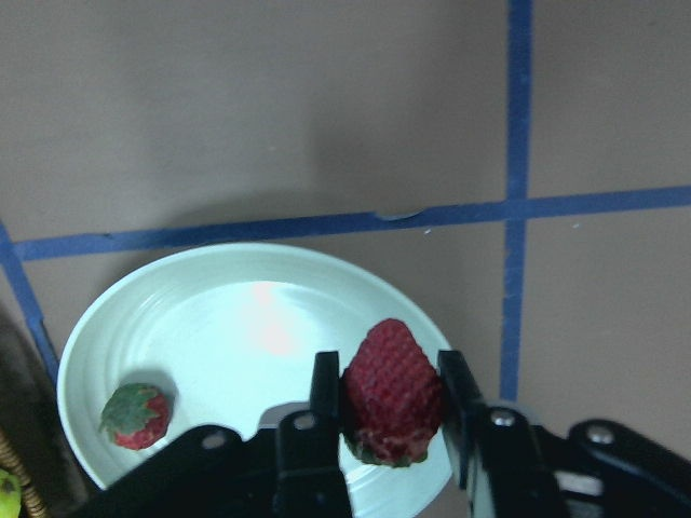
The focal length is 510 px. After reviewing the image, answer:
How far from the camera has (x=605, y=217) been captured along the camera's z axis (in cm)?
23.2

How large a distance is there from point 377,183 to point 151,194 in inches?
3.94

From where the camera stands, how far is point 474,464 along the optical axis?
4.29 inches

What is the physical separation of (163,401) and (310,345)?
81 millimetres

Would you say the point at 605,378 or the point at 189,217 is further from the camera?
the point at 605,378

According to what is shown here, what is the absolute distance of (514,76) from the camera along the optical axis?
0.205m

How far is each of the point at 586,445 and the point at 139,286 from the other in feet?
0.600

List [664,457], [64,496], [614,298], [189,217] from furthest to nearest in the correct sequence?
[64,496], [614,298], [189,217], [664,457]

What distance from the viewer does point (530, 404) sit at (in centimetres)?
27.8

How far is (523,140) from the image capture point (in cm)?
21.6

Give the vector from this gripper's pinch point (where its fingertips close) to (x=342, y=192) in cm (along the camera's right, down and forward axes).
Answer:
(-1.6, -6.7, 6.5)

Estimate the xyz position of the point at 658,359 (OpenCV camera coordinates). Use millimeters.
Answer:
(161, 54, 266)

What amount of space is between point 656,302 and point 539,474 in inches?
8.07

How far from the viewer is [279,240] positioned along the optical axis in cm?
23.3

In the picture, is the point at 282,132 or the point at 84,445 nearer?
the point at 282,132

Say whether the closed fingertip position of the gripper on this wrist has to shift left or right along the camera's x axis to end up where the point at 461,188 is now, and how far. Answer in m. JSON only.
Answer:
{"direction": "right", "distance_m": 0.036}

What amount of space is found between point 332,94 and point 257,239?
73 mm

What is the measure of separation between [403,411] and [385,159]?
0.123 meters

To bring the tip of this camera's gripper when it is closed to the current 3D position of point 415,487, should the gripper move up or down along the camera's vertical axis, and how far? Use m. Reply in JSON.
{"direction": "down", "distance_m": 0.085}

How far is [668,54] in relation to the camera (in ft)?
0.665

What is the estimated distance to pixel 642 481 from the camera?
0.296ft

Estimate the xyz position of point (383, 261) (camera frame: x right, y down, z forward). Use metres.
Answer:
(0.014, 0.002, 0.239)

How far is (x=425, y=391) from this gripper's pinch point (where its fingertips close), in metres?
0.030

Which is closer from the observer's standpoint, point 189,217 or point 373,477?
point 189,217

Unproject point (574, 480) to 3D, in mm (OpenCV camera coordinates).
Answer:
(44, 44, 100)

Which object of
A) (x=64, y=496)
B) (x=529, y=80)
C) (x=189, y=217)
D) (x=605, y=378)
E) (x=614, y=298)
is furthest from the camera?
(x=64, y=496)

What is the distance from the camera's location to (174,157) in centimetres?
21.7
